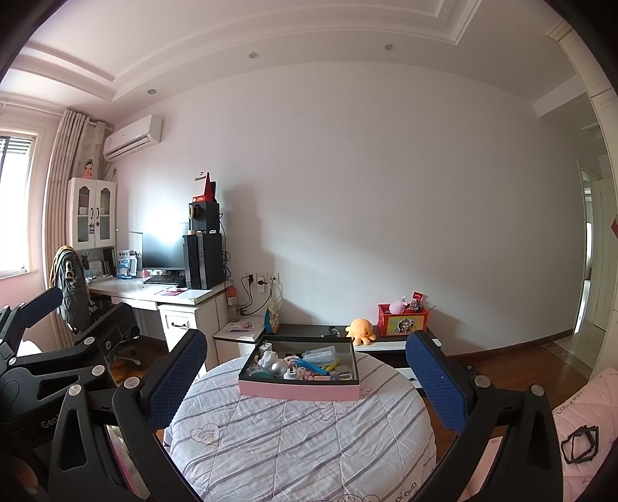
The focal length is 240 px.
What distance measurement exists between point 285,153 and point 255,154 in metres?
0.232

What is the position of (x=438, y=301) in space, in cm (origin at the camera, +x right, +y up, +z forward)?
(100.8, -28.1, 158.5)

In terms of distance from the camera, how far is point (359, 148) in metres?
1.551

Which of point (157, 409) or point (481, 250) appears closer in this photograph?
point (157, 409)

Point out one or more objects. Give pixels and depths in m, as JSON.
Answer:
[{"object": "silver ball", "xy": [277, 369], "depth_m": 0.528}, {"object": "low dark cabinet", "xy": [309, 330], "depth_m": 1.613}, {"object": "orange plush toy", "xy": [361, 330], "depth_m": 1.396}, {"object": "shallow pink-sided tray", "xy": [297, 390], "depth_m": 0.478}, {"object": "blue pen-like stick", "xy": [311, 365], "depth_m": 0.569}, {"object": "white desk", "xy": [193, 295], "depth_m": 1.302}]

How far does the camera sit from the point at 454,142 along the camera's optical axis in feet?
4.705

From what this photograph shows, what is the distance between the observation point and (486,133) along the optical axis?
4.476ft

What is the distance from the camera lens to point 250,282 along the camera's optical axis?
1.737 metres

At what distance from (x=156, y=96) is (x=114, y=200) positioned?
117.9 cm

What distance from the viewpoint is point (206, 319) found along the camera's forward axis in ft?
4.494

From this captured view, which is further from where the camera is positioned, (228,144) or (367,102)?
(228,144)

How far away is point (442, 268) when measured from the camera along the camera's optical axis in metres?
1.558

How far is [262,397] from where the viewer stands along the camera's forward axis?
488 millimetres

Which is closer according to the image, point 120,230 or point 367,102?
point 367,102

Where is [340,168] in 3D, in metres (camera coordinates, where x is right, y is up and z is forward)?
(0.251, 0.680, 1.587)

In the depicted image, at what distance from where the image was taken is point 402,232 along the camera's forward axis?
1.577 metres

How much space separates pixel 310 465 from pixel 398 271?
4.912ft

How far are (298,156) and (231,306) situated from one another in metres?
1.194
